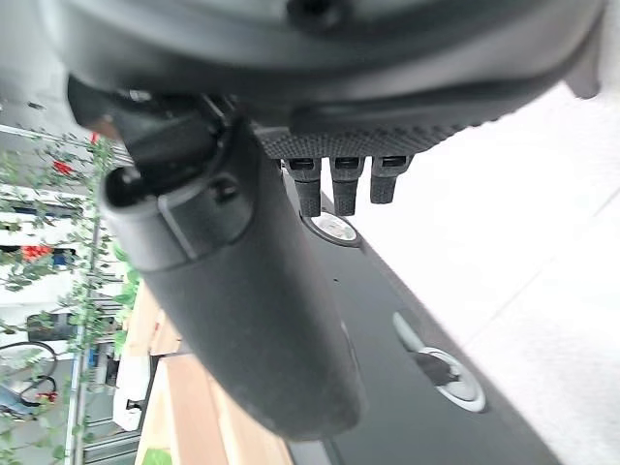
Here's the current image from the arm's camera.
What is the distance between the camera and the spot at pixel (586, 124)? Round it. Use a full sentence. Looking through the camera, the spot at pixel (586, 124) is about 0.47 m away.
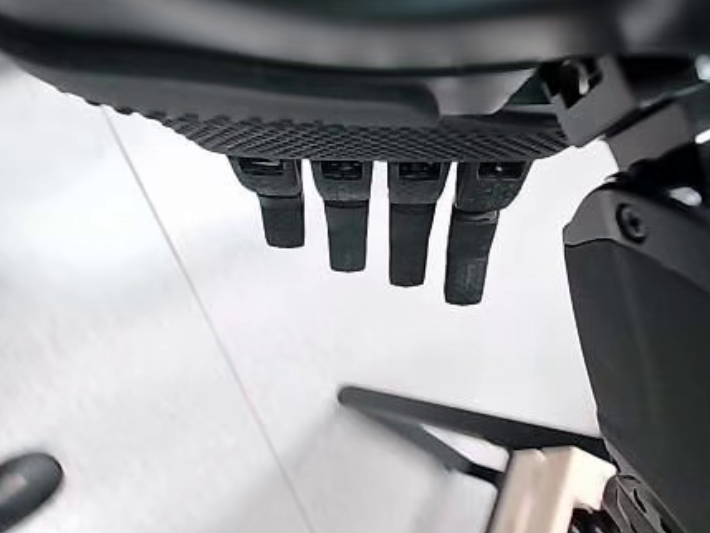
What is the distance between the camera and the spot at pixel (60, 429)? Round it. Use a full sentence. Looking through the camera, the spot at pixel (60, 429) is about 0.52 m away.
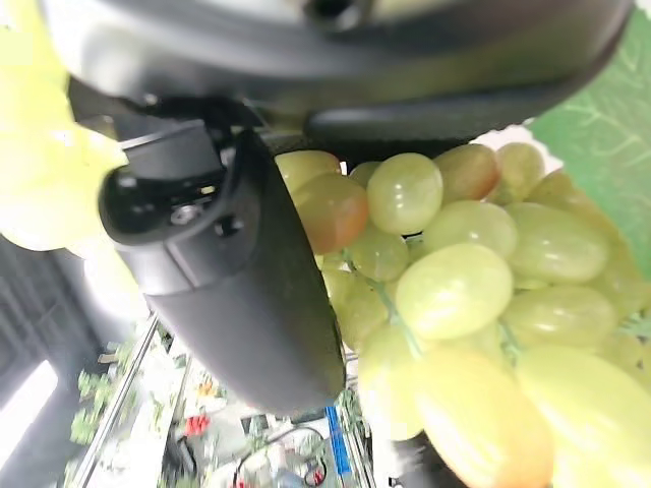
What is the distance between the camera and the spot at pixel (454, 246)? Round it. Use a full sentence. Looking through the camera, the spot at pixel (454, 246) is about 0.08 m away.
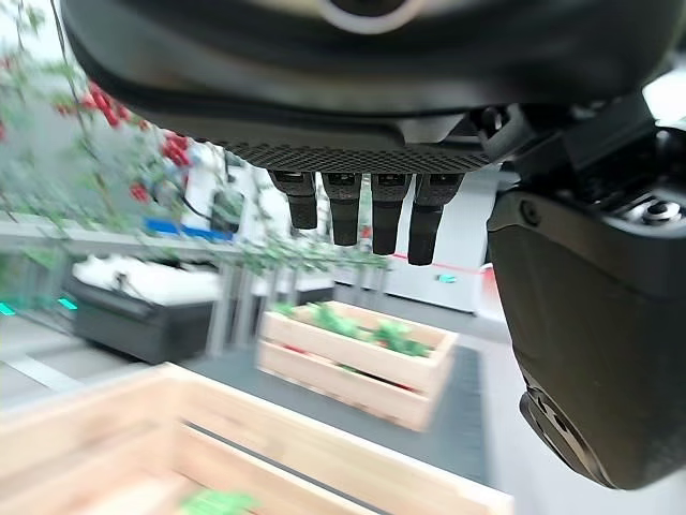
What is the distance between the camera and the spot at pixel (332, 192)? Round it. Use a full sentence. Looking through the camera, the spot at pixel (332, 192) is about 0.14 m away.
